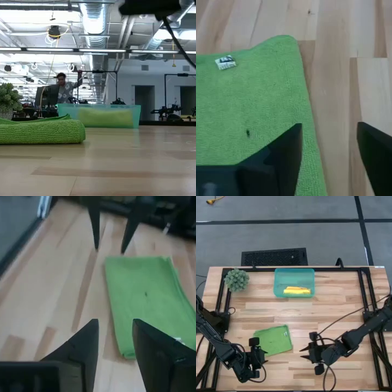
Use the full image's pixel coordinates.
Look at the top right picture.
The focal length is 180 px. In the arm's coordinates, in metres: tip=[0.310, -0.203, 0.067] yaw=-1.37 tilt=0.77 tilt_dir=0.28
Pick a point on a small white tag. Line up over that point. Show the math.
Small white tag: at (225, 62)
Going straight down, the gripper lands at: (328, 148)
Error right in the image ≈ -0.121 m
Error up in the image ≈ 0.101 m
Image right, in the arm's axes = (cos(yaw), sin(yaw)) = (cos(-1.37), sin(-1.37)) = (0.199, -0.980)
Image up, in the arm's axes = (-sin(yaw), cos(yaw)) = (0.980, 0.199)
Move = error right × image right + error up × image up = -0.121 × (0.199, -0.980) + 0.101 × (0.980, 0.199) = (0.075, 0.139) m
New position = tip + move = (0.310, -0.203) + (0.075, 0.139) = (0.385, -0.064) m
Length of the move = √(0.075² + 0.139²) = 0.158 m
Already lined up (within 0.02 m)? 0.158 ≥ 0.02, so no
